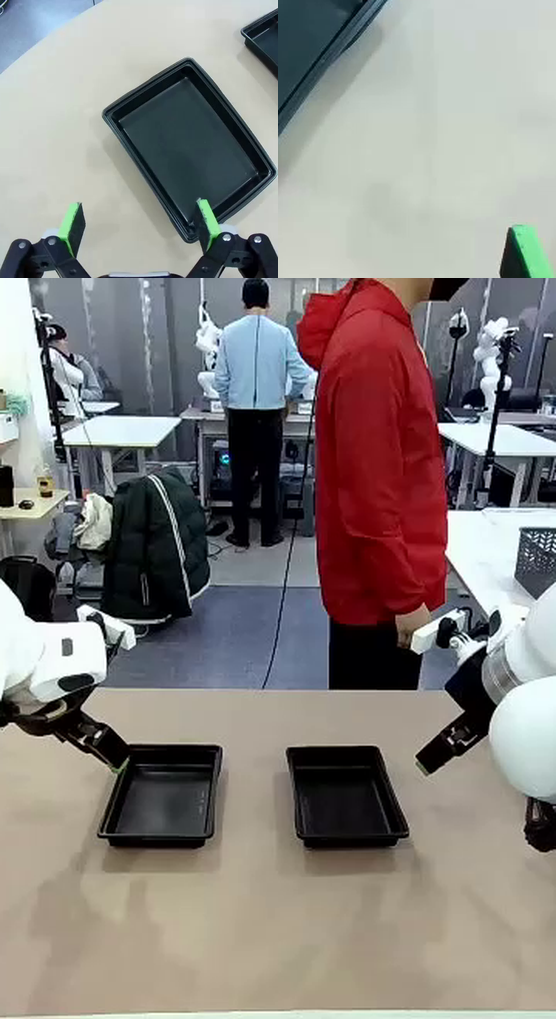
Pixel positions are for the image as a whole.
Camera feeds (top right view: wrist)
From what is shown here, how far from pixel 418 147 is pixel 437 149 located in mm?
11

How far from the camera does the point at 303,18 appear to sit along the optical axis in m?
0.26

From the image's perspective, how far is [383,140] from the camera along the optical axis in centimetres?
26.7

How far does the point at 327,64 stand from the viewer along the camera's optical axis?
23.4 cm

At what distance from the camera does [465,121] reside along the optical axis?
28.0 centimetres

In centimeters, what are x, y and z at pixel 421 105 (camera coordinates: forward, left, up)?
(27.4, -0.3, 1.9)

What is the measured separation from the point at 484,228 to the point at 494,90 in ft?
0.28

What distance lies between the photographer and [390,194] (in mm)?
265

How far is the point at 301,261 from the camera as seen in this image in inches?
9.83

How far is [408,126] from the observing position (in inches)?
10.68

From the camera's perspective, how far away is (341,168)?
0.26m

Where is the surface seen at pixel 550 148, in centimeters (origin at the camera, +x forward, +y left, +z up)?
(29.4, -8.7, -0.7)

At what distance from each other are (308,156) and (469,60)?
0.375 feet

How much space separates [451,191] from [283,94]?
4.45 inches

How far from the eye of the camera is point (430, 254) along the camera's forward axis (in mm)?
268

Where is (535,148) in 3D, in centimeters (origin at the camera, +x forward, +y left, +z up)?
(29.1, -7.6, -0.7)
